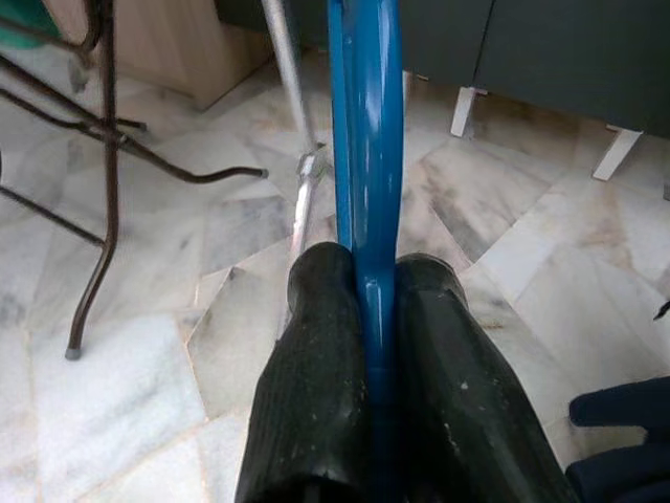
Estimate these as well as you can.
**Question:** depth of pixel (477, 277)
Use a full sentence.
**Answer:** Pixel (477, 277) lies at roughly 94.7 centimetres from the camera.

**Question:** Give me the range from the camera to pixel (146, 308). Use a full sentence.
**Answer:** Seen from the camera, pixel (146, 308) lies at a depth of 91.6 centimetres.

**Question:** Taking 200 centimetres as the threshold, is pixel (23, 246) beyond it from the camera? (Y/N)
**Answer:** N.

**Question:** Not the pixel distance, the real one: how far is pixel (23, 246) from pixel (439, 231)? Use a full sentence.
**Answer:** Pixel (23, 246) and pixel (439, 231) are 101.7 centimetres apart.

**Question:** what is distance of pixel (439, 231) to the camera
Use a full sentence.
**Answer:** Along the camera's viewing axis, pixel (439, 231) is 102.9 centimetres out.

